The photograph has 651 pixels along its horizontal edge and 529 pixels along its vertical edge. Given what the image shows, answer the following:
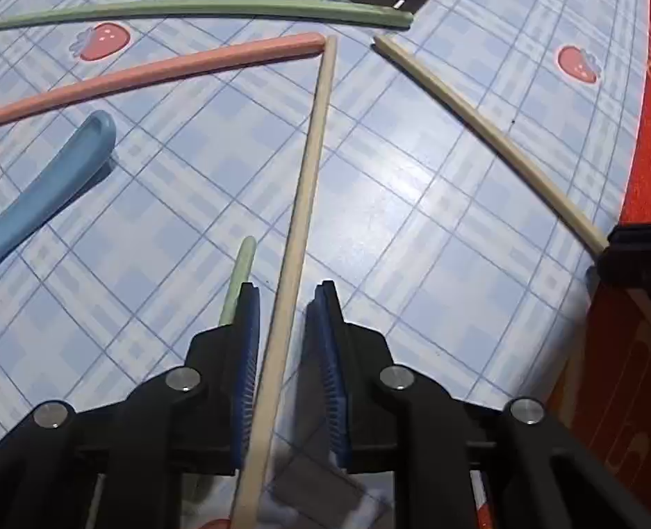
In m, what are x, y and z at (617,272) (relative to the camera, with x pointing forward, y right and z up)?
(0.134, 0.109, -0.008)

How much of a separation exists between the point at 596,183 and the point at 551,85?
0.051 metres

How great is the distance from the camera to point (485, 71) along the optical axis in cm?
16.4

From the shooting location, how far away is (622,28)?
0.188m

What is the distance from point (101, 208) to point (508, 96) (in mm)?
169

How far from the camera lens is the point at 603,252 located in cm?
13.7

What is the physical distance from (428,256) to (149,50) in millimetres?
140

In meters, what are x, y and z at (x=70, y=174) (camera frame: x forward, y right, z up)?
(0.128, -0.088, 0.029)

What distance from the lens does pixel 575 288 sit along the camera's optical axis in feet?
0.468

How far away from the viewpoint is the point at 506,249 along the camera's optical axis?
0.473ft

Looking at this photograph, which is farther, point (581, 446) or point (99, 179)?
point (99, 179)

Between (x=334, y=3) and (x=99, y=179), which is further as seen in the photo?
(x=334, y=3)

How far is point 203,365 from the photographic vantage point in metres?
0.085

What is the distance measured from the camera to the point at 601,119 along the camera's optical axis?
0.165 meters

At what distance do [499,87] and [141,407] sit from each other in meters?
0.174

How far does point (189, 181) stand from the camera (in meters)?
0.141

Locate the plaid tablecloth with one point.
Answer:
(424,193)

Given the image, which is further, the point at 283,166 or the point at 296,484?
the point at 283,166
